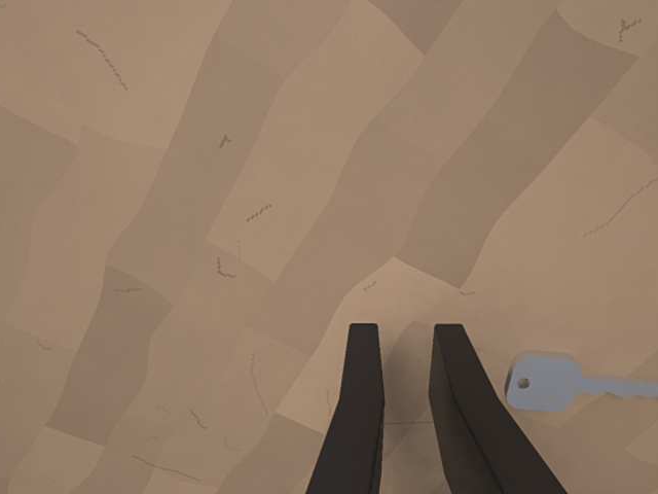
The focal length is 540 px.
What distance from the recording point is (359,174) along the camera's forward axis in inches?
5.27

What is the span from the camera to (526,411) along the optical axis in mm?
165

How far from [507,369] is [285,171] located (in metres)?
0.088

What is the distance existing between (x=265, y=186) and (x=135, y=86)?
38 mm

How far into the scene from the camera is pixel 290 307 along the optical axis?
0.153 meters

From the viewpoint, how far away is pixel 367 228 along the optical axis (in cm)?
14.0

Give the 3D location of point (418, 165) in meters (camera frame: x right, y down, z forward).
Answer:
(0.022, -0.020, 0.132)

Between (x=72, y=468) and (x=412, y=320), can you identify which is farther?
(x=72, y=468)

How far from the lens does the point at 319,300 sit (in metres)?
0.151

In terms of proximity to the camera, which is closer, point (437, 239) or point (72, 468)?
point (437, 239)

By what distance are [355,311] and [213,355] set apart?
0.149ft

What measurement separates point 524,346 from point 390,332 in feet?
0.129

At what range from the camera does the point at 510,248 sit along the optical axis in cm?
14.1

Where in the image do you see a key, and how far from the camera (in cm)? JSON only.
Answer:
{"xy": [567, 380], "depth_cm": 15.5}

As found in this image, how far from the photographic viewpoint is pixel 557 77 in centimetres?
12.1

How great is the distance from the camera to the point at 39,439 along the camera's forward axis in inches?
7.18

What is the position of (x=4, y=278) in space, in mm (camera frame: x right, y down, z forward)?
(-91, 9, 154)
